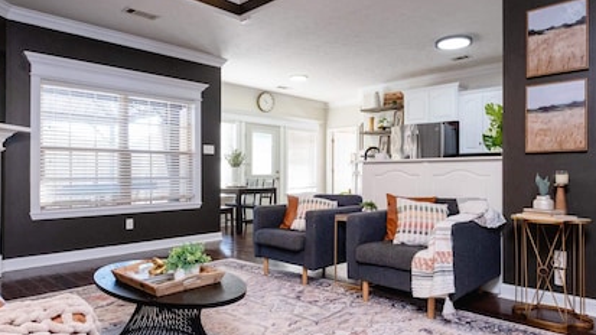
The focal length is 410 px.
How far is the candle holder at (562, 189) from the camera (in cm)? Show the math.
Edge pixels: (561, 170), (561, 213)
Physical span ≈ 29.2 cm
Span in the image = 213 - 170 = 43 px
Distance = focal length · physical span / span in the image = 410 · 29.2 / 43 = 278.4 cm
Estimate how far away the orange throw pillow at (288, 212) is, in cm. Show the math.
Edge pixels: (294, 195), (286, 229)
Physical span ≈ 34.7 cm
Span in the image = √((294 - 286)² + (229 - 195)²) = 35 px
Distance = focal length · physical span / span in the image = 410 · 34.7 / 35 = 406.5 cm
